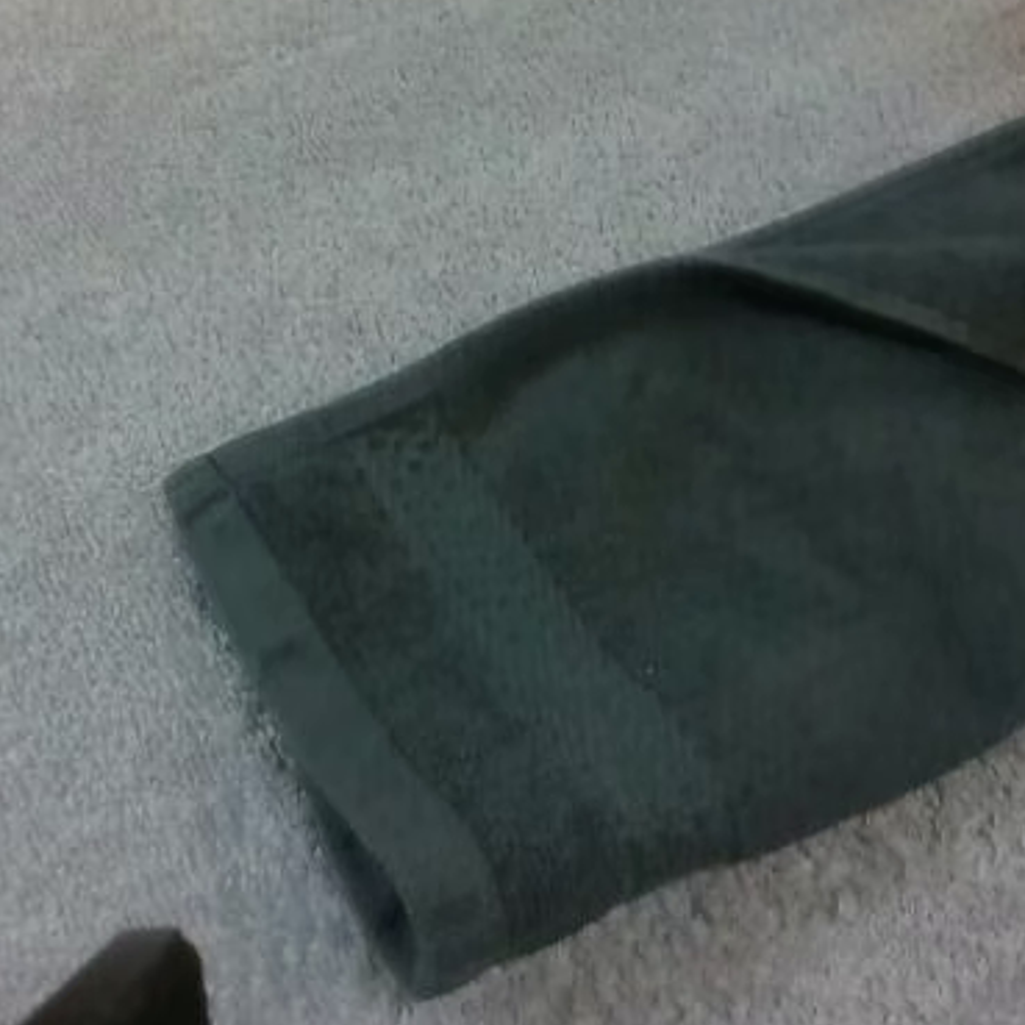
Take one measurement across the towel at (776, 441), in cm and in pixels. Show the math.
Real size ~ 14.4 cm
Edge pixels: (690, 254), (932, 779)
Size in pixels = sqrt((932 - 690)**2 + (779 - 254)**2) = 578 px
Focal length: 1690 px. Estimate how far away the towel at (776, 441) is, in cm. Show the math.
Depth = focal length * real size / size in pixels = 1690 * 14.4 / 578 = 42.1 cm
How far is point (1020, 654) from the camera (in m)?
0.41
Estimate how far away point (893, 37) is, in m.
0.50
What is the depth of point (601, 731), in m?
0.38
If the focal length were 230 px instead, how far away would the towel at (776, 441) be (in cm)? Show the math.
Depth = focal length * real size / size in pixels = 230 * 14.4 / 578 = 5.7 cm
